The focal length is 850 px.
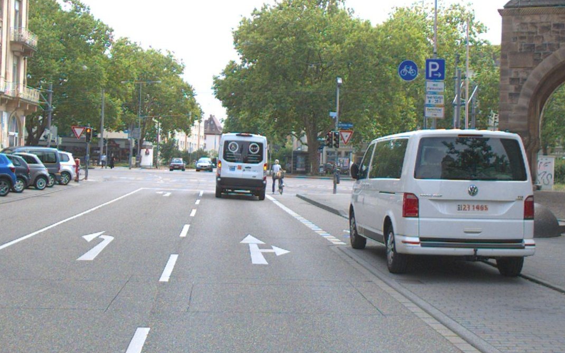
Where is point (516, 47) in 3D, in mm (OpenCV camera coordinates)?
(8354, -4402, 30947)

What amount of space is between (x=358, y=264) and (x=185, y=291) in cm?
384

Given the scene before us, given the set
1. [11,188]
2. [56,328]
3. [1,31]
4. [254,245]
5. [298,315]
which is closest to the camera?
[56,328]

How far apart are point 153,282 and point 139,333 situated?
313 cm

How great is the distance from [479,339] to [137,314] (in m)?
3.29

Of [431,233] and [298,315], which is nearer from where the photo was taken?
[298,315]

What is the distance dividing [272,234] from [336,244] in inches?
85.5

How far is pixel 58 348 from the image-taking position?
683 centimetres

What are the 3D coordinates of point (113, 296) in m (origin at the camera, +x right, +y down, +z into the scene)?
(-1.90, 1.29, 9.54)

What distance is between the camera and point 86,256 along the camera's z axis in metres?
13.1

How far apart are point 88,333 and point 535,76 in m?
25.6

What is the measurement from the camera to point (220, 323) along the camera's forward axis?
8106 mm

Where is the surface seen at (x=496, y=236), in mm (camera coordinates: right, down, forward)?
(2813, 748, 11453)

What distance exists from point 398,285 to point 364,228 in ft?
12.9

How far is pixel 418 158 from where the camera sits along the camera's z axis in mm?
11583

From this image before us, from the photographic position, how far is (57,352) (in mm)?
6623

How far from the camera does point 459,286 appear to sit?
10858 millimetres

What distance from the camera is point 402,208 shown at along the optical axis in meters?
11.8

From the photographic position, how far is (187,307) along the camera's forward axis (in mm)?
8945

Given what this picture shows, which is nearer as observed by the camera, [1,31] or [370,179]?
[370,179]

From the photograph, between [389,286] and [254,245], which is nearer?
[389,286]

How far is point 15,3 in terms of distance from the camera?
182 ft

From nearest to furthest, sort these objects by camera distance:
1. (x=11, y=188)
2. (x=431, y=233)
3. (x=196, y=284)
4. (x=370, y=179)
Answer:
(x=196, y=284) < (x=431, y=233) < (x=370, y=179) < (x=11, y=188)
